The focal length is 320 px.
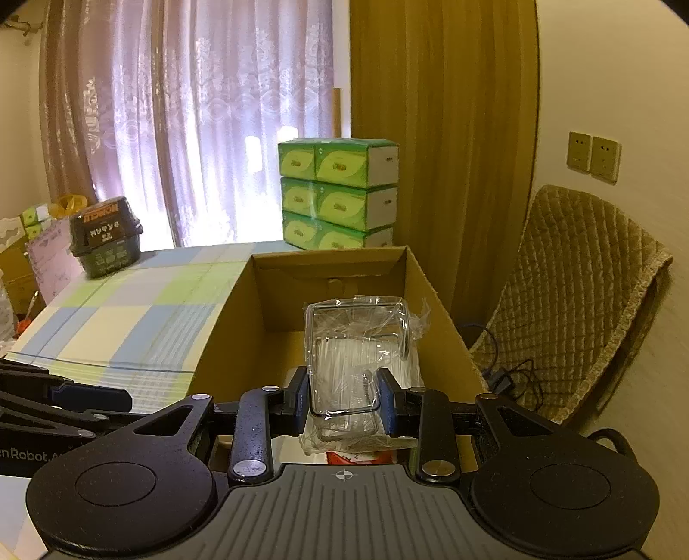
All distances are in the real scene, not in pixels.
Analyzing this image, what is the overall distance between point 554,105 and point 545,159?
0.513 ft

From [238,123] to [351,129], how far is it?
3.281 ft

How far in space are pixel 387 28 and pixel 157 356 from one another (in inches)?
32.11

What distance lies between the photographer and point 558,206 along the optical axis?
23.29 inches

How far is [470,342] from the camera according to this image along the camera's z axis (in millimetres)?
1010

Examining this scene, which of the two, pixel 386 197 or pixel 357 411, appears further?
pixel 386 197

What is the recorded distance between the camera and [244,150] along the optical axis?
4.759 ft

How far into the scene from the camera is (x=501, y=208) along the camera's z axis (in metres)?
0.797

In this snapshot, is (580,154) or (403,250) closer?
(403,250)

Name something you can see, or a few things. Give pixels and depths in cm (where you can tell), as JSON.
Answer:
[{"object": "clear plastic package", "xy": [360, 345]}, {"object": "quilted chair", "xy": [577, 293], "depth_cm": 53.4}, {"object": "dark tub", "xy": [106, 237], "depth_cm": 63.0}, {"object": "open cardboard box", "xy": [224, 340], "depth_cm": 30.3}]

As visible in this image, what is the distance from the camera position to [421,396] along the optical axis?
0.095 m

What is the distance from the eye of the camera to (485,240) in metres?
0.847

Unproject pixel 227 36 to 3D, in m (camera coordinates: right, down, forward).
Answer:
(-0.562, -1.273, 1.109)

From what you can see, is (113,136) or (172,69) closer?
(172,69)

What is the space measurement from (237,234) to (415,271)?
4.922 ft

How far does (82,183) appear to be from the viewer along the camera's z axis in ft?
4.464

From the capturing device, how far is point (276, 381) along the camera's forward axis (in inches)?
15.65

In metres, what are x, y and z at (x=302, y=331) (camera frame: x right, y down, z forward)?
(-0.060, 0.050, 0.482)
